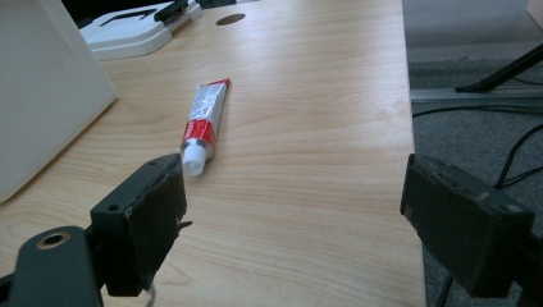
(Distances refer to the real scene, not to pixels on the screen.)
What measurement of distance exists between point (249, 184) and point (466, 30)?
152.8 cm

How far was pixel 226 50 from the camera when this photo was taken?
346mm

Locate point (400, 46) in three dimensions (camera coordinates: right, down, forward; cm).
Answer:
(12.1, -10.0, 25.9)

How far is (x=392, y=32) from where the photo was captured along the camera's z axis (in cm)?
28.4

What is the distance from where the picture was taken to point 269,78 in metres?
0.266

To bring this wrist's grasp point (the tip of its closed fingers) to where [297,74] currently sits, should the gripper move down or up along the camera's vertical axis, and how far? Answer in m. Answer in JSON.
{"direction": "up", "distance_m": 0.080}

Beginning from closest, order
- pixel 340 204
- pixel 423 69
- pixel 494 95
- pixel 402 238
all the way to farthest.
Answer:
pixel 402 238 → pixel 340 204 → pixel 494 95 → pixel 423 69

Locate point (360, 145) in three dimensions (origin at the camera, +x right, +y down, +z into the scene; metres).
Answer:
(0.056, -0.005, 0.174)

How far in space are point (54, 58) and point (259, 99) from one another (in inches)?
6.97

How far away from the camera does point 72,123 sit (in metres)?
0.252

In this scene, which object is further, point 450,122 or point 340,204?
point 450,122

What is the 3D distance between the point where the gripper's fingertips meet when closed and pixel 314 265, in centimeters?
4.7

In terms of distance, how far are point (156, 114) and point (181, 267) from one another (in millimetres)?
167

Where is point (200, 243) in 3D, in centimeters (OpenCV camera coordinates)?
(-3.7, 4.8, 14.6)

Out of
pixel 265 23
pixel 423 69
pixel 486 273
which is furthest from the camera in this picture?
pixel 423 69

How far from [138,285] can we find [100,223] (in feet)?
0.060

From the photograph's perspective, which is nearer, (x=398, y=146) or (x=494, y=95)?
(x=398, y=146)

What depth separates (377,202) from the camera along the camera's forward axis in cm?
14.1

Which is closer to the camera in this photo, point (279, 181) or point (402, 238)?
point (402, 238)

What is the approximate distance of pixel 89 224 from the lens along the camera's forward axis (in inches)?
6.77

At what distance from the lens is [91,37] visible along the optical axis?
0.439 meters

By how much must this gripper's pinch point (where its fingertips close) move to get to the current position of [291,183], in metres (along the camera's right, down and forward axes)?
(0.003, 0.011, 0.051)

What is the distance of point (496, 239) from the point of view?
59 millimetres

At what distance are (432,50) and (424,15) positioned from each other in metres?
0.168

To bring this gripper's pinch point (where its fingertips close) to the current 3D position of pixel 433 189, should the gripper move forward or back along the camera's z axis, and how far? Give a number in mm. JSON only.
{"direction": "back", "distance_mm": 36}

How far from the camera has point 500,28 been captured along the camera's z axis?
124.5 centimetres

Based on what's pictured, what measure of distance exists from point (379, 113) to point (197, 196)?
13.4cm
